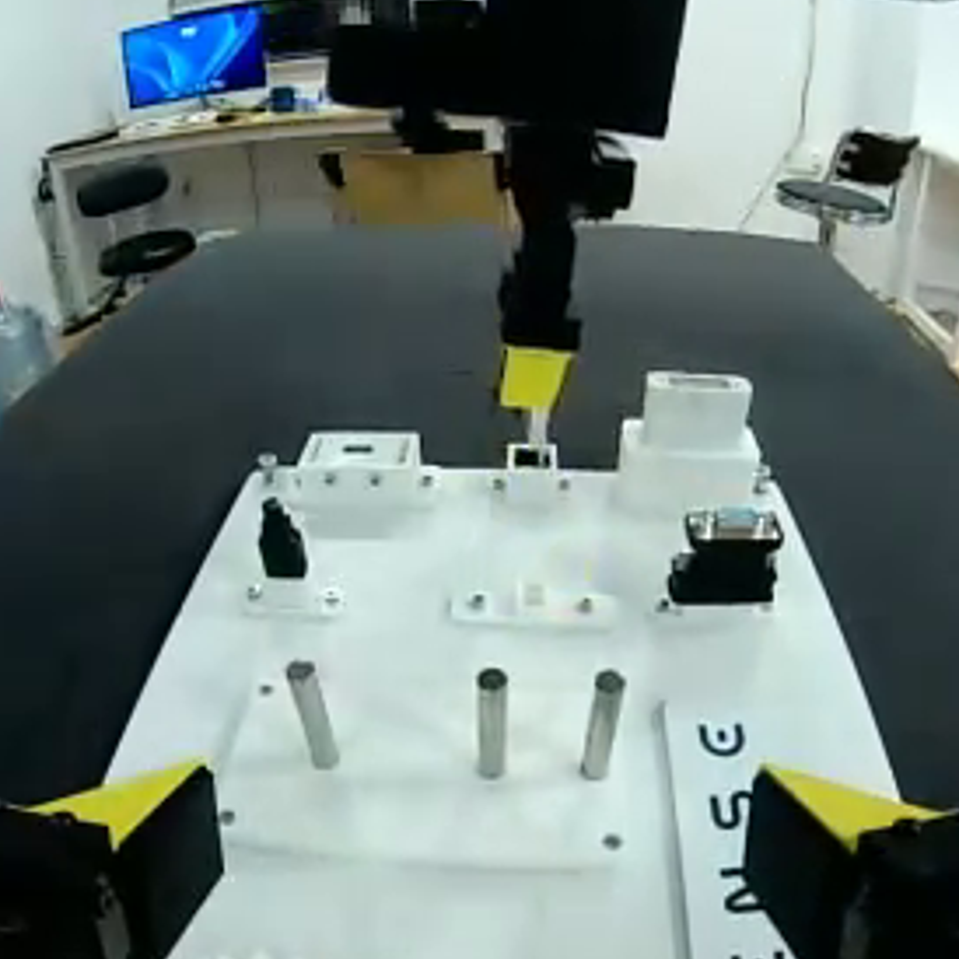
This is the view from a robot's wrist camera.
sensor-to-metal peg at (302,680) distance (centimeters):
18.7
